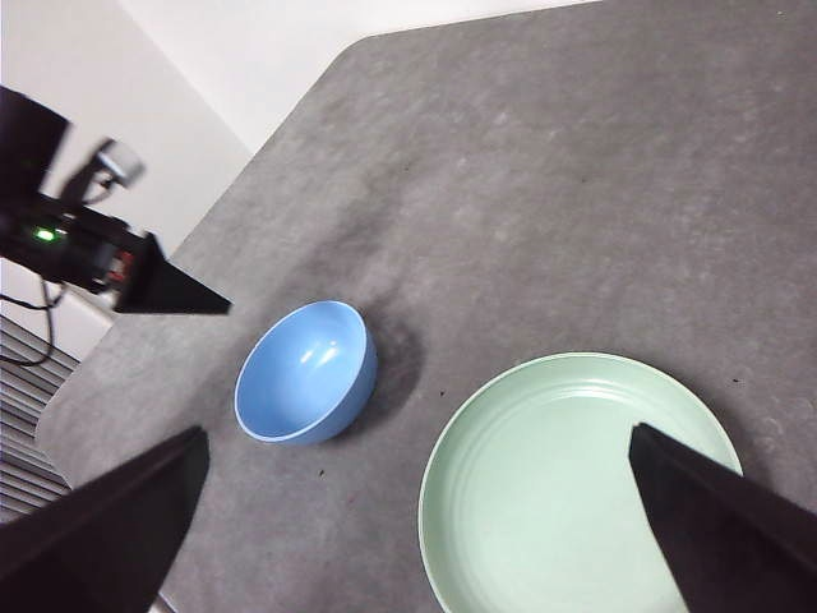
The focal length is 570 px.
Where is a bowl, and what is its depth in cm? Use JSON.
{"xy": [304, 383], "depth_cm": 53.6}
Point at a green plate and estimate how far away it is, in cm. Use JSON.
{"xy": [534, 524], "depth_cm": 37.2}
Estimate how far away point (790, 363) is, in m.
0.356
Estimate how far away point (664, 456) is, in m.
0.106
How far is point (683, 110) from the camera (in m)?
0.519
